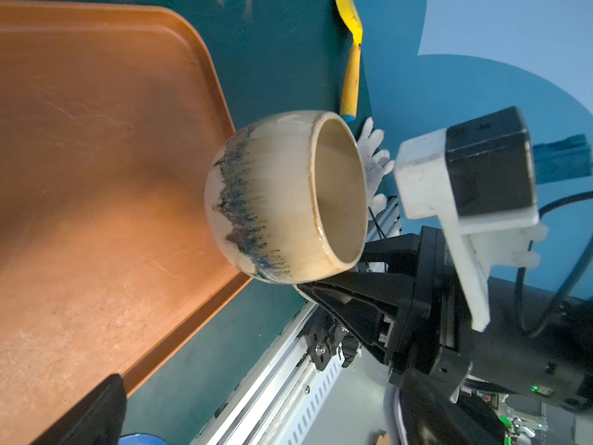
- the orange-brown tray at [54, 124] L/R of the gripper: left
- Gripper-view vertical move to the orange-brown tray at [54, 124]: up
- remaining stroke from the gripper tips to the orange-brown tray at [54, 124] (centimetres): 11
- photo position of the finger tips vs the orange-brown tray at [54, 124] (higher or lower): lower
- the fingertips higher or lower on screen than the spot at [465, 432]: higher
